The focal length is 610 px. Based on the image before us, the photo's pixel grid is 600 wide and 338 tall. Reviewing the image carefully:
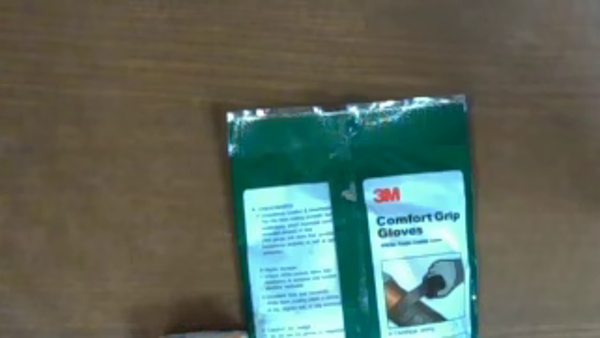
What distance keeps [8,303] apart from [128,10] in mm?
182

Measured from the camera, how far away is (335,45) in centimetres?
37.0

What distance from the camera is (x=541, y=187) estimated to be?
36.2cm

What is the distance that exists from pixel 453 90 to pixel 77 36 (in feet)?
0.738

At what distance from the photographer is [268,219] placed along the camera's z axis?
14.01 inches

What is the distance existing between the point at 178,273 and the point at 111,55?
0.439 feet

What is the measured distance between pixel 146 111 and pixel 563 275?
271 mm

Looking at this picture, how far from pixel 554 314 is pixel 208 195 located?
0.222 metres

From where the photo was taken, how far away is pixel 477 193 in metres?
0.363

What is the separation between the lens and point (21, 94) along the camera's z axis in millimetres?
370

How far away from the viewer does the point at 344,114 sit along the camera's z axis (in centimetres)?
36.4

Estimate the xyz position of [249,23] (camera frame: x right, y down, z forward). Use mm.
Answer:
(-29, -87, 372)

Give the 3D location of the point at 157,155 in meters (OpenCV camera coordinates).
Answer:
(-0.082, -0.007, 0.366)

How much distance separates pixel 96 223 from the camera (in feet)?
1.195

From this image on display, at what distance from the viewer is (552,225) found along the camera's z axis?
14.19 inches

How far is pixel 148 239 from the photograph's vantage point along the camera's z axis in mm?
363

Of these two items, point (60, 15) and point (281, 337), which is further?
point (60, 15)

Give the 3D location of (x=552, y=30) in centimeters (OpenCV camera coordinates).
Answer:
(15.9, -8.8, 36.9)

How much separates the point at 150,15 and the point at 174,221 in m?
0.122
